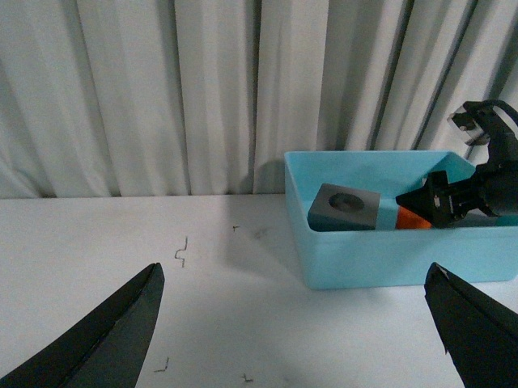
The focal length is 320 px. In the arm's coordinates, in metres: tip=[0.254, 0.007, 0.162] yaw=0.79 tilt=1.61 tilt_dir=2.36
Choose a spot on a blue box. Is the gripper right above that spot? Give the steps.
Blue box: at (341, 266)
Spot straight below the gripper: below the picture
Gap right in the picture ≈ 0.102 m
Gap up in the picture ≈ 0.238 m
Picture right, in the arm's axes = (cos(yaw), sin(yaw)) = (cos(0.79), sin(0.79)) = (0.704, 0.710)
Picture up, in the arm's axes = (-sin(yaw), cos(yaw)) = (-0.710, 0.704)
Move = gap right × picture right + gap up × picture up = 0.102 × (0.704, 0.710) + 0.238 × (-0.710, 0.704) = (-0.097, 0.240) m
Target = tip + move = (0.254, 0.007) + (-0.097, 0.240) = (0.157, 0.247) m
Distance to move = √((-0.097)² + 0.240²) = 0.259 m
Lined up (within 0.02 m)? 0.259 ≥ 0.02, so no
